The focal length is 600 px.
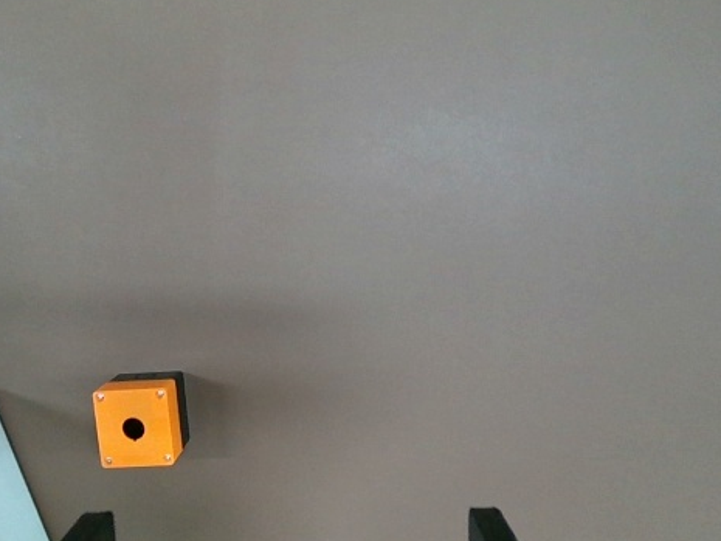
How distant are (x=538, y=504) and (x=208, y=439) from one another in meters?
0.360

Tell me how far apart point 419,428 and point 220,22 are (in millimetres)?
450

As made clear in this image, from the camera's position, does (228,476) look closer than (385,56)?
No

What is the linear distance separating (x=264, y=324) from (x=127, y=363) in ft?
0.492

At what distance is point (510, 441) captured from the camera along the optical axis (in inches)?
24.76

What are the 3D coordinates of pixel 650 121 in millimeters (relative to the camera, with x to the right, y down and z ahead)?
(279, -143, 598)

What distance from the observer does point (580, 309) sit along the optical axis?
616 mm

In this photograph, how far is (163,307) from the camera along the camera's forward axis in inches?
23.84

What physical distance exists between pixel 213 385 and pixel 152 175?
221 mm

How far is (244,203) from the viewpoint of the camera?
59.7cm

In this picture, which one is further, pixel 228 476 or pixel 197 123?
pixel 228 476

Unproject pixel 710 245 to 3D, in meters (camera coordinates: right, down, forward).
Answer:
(0.348, -0.024, 0.611)

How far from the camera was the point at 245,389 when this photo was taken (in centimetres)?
61.6

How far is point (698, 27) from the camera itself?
589mm

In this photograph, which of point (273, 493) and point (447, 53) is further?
point (273, 493)

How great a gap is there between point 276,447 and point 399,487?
13.8cm

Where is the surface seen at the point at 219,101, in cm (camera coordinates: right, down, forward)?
(-13.8, -16.4, 58.6)

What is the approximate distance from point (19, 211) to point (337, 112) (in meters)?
0.335

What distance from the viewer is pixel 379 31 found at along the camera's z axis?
0.583 meters

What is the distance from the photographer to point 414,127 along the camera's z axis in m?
0.593

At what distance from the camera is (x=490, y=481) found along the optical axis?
633 millimetres
